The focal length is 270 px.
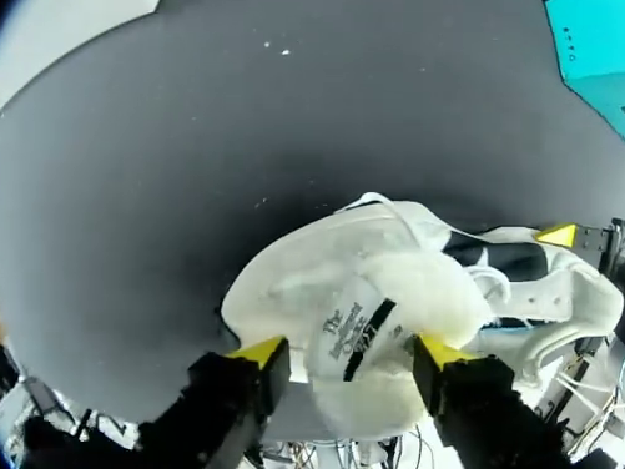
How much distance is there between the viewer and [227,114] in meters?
0.150

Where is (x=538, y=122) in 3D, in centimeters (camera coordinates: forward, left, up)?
(16.4, -21.0, 11.3)

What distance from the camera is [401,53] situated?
0.148 metres

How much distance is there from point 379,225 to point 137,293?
18.5cm

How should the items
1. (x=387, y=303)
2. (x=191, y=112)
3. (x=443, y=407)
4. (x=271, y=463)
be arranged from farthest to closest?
(x=271, y=463)
(x=191, y=112)
(x=387, y=303)
(x=443, y=407)

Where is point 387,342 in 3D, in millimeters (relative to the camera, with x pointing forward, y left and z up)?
(99, -30, -45)

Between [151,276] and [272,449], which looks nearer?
[151,276]

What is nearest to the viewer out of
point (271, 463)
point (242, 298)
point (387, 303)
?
point (387, 303)

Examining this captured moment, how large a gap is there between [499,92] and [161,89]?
10.35 inches

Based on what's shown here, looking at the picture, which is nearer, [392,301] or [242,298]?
[392,301]

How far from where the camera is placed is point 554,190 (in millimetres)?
182

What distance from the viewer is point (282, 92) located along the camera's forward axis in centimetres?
15.0

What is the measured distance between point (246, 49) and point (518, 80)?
23.2 centimetres

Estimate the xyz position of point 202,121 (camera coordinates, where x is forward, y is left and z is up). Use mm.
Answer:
(150, 73, 73)

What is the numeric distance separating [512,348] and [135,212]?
11.28 inches

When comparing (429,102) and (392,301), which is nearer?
(392,301)

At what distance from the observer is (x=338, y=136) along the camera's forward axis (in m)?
0.159

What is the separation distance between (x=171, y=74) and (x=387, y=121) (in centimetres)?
15.6

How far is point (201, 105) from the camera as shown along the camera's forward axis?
0.483 feet

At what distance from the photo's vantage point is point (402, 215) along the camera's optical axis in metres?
0.151

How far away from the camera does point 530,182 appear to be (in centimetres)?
17.7

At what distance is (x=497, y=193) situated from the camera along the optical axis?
0.580 ft

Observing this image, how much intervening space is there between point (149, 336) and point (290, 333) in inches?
5.74
